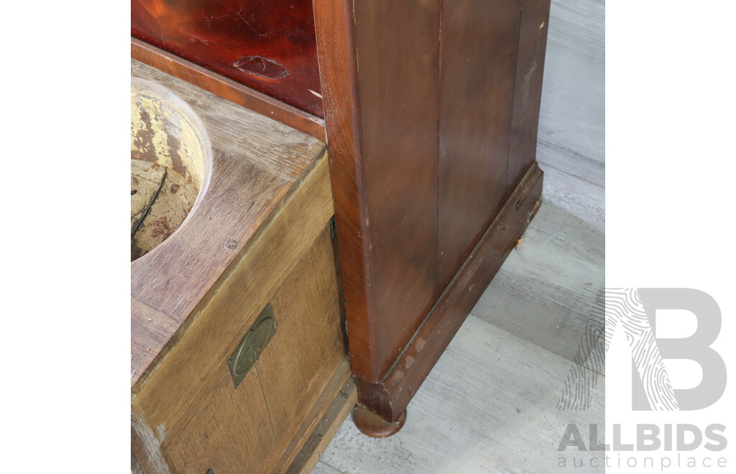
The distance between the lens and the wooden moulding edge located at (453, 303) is 131.1 centimeters.
